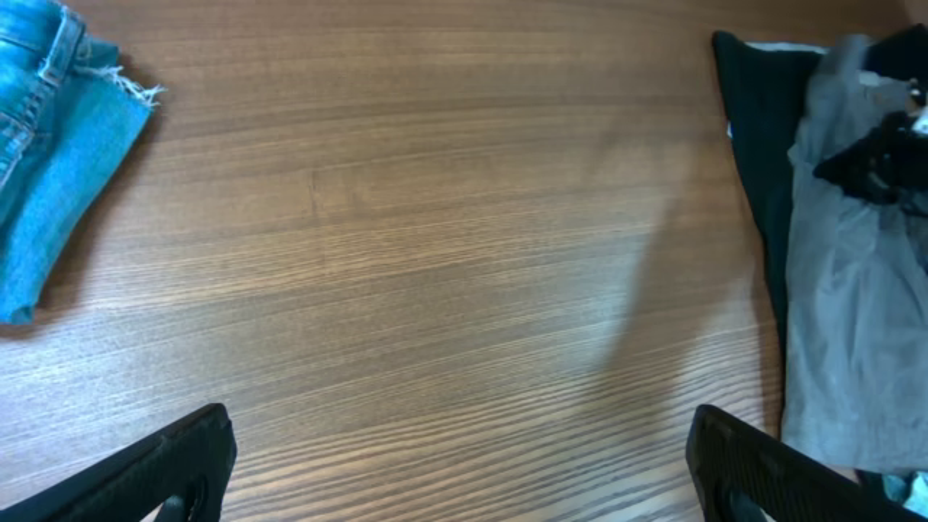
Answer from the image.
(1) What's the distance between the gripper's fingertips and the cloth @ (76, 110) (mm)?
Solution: 404 millimeters
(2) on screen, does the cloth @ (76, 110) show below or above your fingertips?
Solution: above
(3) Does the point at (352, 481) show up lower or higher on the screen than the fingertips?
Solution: lower
